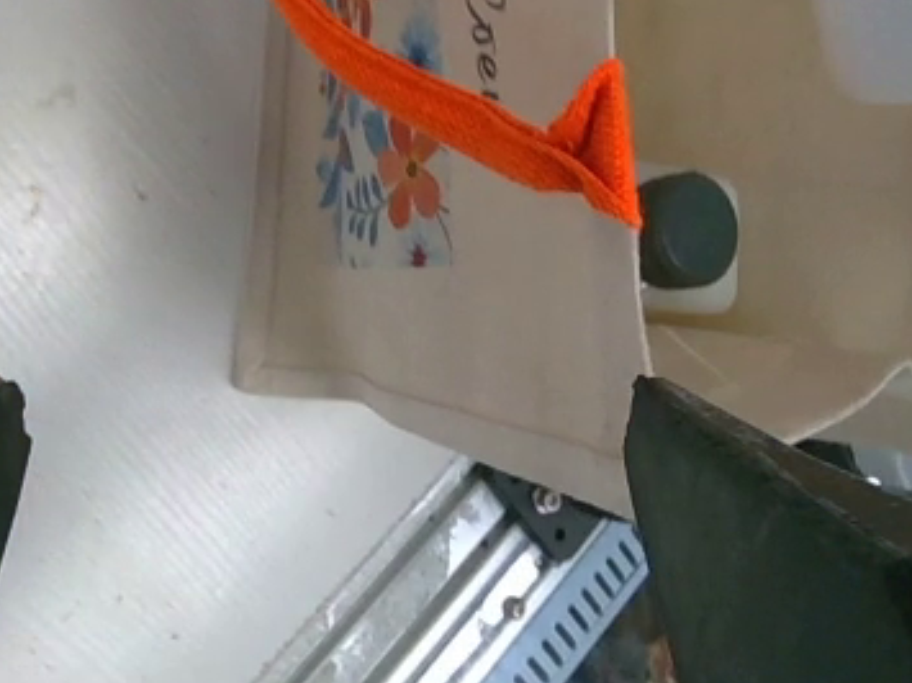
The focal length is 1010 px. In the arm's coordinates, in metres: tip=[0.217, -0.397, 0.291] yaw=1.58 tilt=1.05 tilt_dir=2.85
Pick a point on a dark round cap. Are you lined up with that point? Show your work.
Dark round cap: at (689, 237)
Where the gripper would land, going straight down: (17, 382)
Offset right in the picture ≈ 0.159 m
Offset up in the picture ≈ 0.044 m
Picture right, in the arm's axes = (cos(yaw), sin(yaw)) = (cos(1.58), sin(1.58)) = (-0.009, 1.000)
Picture up, in the arm's axes = (-sin(yaw), cos(yaw)) = (-1.000, -0.009)
Move = offset right × picture right + offset up × picture up = 0.159 × (-0.009, 1.000) + 0.044 × (-1.000, -0.009) = (-0.045, 0.159) m
Target = tip + move = (0.217, -0.397) + (-0.045, 0.159) = (0.172, -0.238) m
Distance to move = √((-0.045)² + 0.159²) = 0.165 m
Lined up (within 0.02 m)? 0.165 ≥ 0.02, so no
